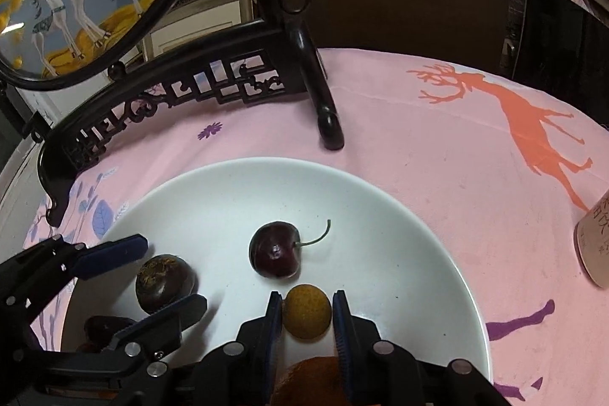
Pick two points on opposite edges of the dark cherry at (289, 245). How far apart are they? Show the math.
Physical size: about 2.7 cm
Opposite edges: (289, 223), (291, 276)
Size in the image = sqrt((291 - 289)^2 + (276 - 223)^2) = 53 px
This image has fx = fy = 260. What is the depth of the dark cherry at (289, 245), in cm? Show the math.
Depth = focal length * physical size / size in the image = 260 * 2.7 / 53 = 13.2 cm
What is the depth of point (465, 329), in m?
0.09
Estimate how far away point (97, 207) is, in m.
0.21
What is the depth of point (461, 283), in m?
0.10
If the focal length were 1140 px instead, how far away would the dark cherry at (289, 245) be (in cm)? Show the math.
Depth = focal length * physical size / size in the image = 1140 * 2.7 / 53 = 58.1 cm
